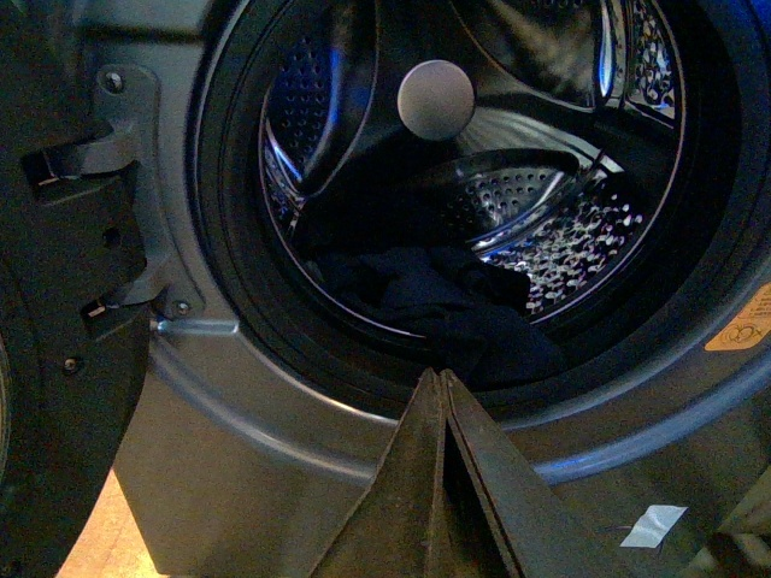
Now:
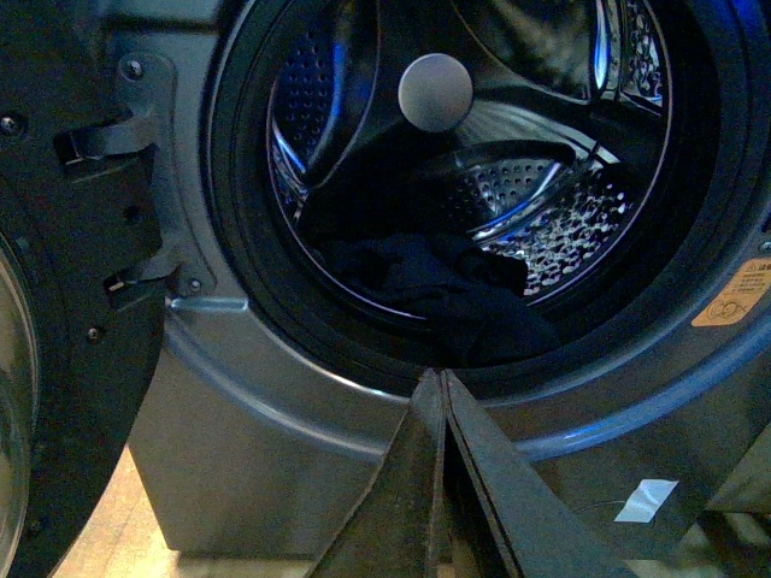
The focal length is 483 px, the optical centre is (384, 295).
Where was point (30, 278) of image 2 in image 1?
out of view
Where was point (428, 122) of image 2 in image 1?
[428, 130]
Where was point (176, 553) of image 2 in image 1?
[165, 576]
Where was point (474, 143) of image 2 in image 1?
[475, 152]
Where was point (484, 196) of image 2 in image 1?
[485, 205]
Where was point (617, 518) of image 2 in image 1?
[623, 543]
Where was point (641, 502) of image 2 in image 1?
[648, 528]
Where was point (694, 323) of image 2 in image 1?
[707, 347]
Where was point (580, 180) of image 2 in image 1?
[583, 189]
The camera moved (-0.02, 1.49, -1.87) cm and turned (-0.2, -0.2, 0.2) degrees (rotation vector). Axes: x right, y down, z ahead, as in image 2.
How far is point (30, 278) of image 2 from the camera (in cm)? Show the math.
Match in image 1: out of view, so can't triangulate
Depth ~ 23.4 cm
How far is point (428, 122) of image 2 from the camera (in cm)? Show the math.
Match in image 1: (428, 130)
Lens distortion: small
With the camera's turn undone = (428, 130) rotated by (0.2, 0.2, -0.2) degrees = (429, 128)
Shift in y = 128 - 122 = 6 px, too small to triangulate
Depth ~ 71.7 cm
